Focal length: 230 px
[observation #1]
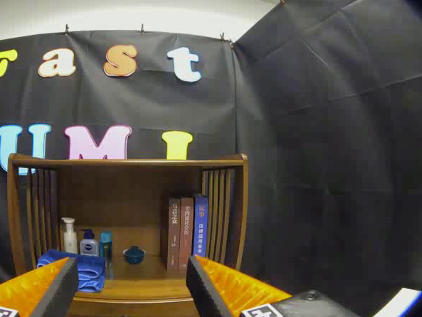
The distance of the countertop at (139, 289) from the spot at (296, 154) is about ninety-three centimetres.
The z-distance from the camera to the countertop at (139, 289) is fifty-one centimetres.
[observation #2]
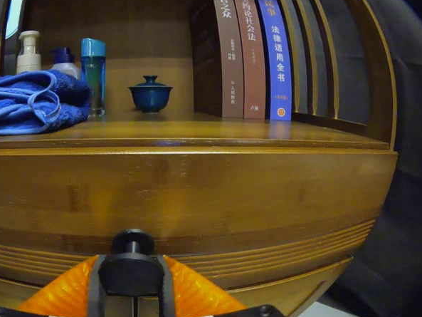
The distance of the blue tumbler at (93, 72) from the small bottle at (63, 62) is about eight centimetres.
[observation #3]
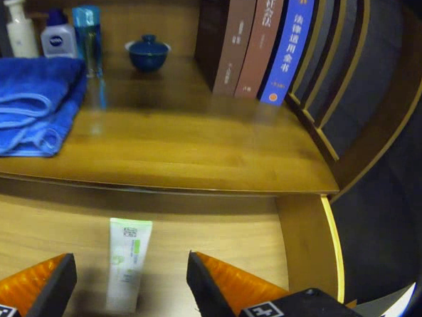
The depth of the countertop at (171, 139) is twenty-six centimetres.
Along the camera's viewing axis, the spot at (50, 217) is twenty-five centimetres out.
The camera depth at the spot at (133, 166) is twenty-two centimetres.
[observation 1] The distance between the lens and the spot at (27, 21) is one hundred five centimetres.
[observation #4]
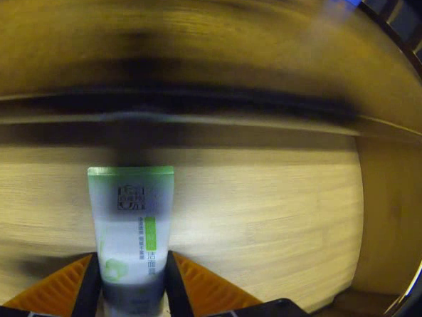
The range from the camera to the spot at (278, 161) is eighteen centimetres.
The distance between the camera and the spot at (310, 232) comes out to nineteen centimetres.
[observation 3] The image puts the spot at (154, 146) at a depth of twenty-five centimetres.
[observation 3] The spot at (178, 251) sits twenty-eight centimetres from the camera.
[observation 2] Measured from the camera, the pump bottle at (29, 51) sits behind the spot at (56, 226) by thirteen centimetres.
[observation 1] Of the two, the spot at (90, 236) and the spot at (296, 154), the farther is the spot at (296, 154).
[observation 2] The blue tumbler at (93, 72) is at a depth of thirty centimetres.
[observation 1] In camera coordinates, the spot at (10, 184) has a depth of thirty-eight centimetres.
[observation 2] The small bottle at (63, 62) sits thirty centimetres from the camera.
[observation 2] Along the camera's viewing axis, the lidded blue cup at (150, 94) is thirty-five centimetres out.
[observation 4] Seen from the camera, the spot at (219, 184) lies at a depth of sixteen centimetres.
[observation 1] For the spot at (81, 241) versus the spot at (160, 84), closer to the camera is the spot at (81, 241).
